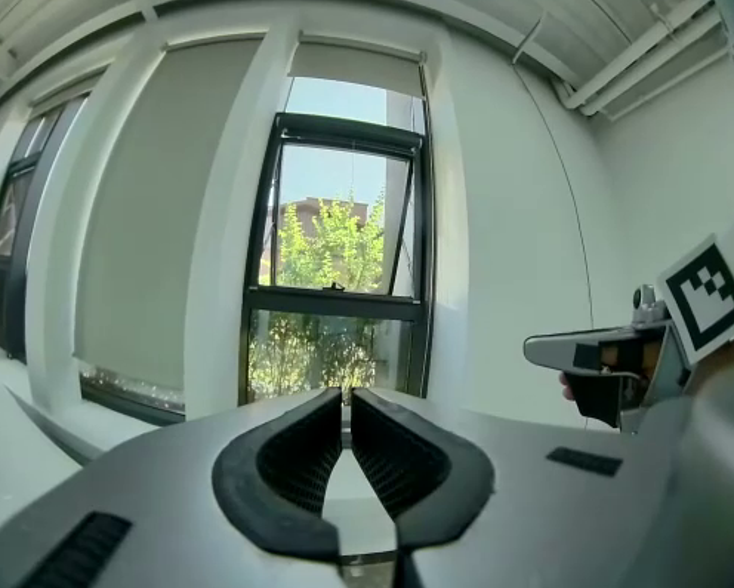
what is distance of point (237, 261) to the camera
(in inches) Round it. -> 27
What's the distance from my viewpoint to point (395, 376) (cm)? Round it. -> 108
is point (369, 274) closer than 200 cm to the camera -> Yes.
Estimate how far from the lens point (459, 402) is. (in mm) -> 712
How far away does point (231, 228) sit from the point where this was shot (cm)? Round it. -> 60
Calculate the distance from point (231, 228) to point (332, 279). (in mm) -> 562
